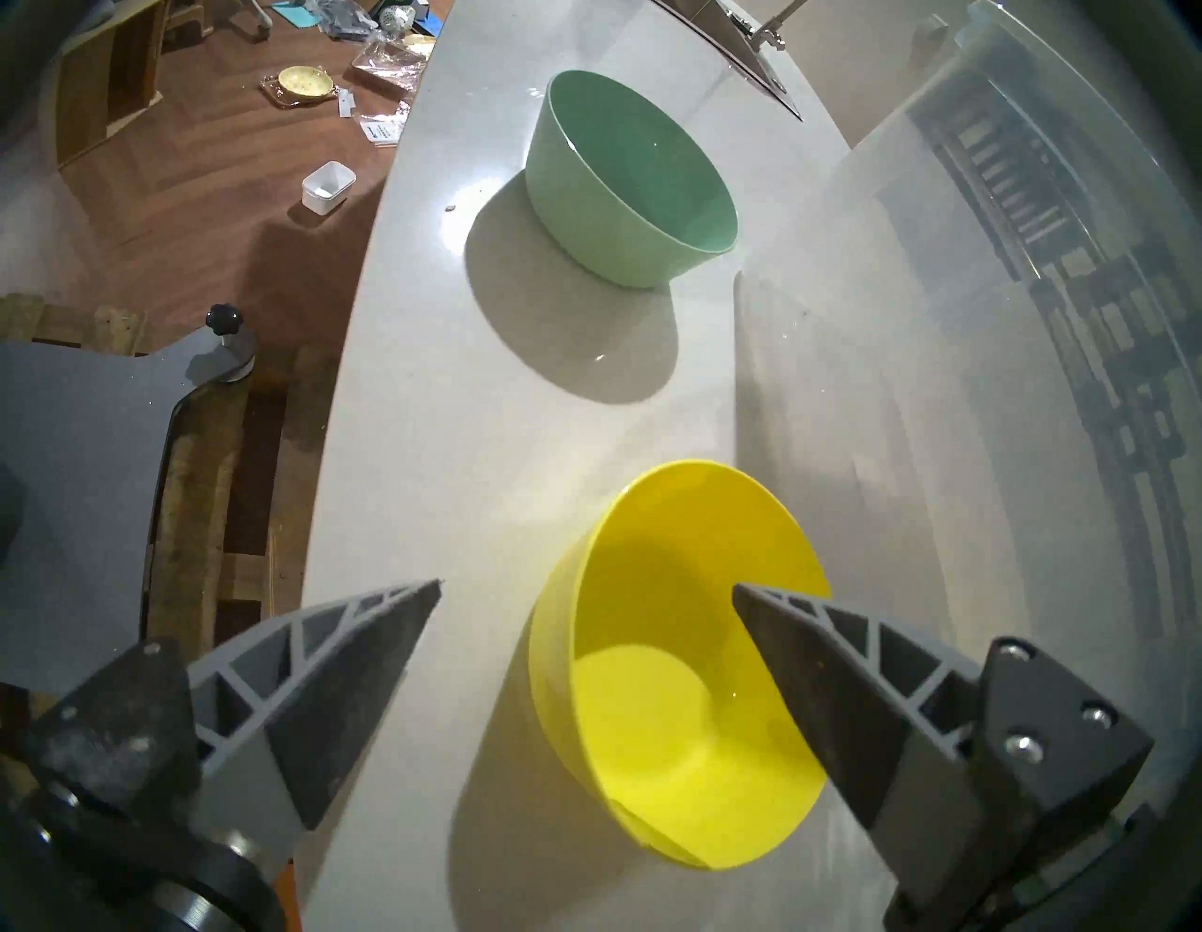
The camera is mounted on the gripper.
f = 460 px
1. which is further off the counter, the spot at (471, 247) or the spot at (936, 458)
The spot at (936, 458)
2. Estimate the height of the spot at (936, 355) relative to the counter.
10.0 centimetres
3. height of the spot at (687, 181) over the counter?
3.2 centimetres
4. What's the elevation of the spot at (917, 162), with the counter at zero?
13.3 centimetres
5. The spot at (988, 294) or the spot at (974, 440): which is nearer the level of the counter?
The spot at (974, 440)
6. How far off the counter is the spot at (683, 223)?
1.9 centimetres
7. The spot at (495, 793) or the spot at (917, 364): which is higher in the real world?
The spot at (917, 364)
